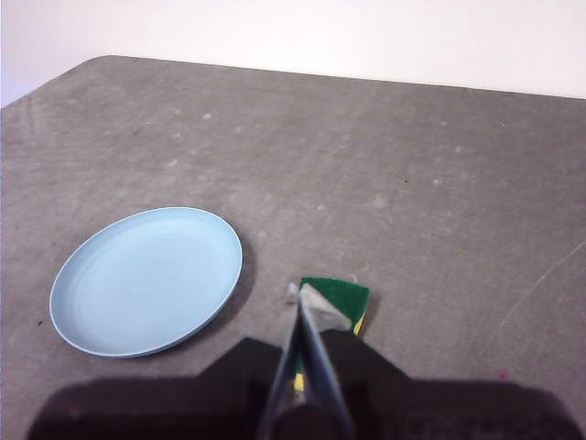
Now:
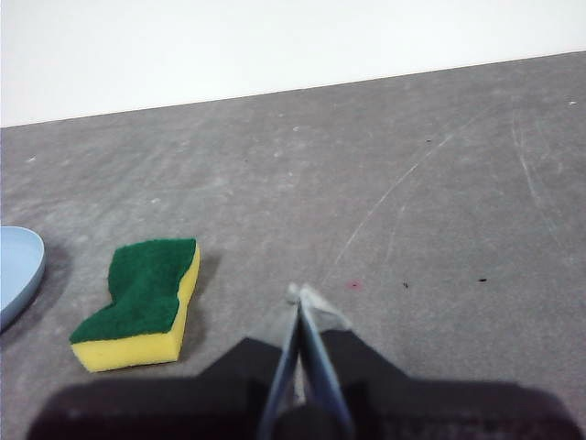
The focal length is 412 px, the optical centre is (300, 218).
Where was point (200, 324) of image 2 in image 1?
hidden
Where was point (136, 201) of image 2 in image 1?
[304, 202]
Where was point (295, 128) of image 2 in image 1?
[457, 149]
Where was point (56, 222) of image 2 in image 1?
[238, 205]
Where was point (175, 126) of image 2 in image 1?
[335, 108]
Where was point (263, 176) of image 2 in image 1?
[422, 208]
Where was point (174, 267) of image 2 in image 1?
[351, 312]
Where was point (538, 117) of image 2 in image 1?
out of view
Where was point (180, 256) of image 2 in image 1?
[355, 303]
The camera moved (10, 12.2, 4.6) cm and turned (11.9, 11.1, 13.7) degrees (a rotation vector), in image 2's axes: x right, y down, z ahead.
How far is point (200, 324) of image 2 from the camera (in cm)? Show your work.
Same point in image 1: hidden, so can't triangulate
Estimated depth ~ 30.1 cm
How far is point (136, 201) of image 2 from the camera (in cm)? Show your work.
Same point in image 1: (304, 202)
Lens distortion: small
With the camera's turn undone = (304, 202) rotated by (-11.9, -11.1, -13.7) degrees = (230, 297)
Shift in y = 297 - 201 = 96 px
Pixels from centre = 297 - 218 = 79 px
Depth = (focal length * move down - pixels from centre * move ahead) / shift = (412 * 12.2 - 79 * 4.6) / 96 = (5026.4 - 363.4) / 96 = 4663 / 96 = 48.6 cm
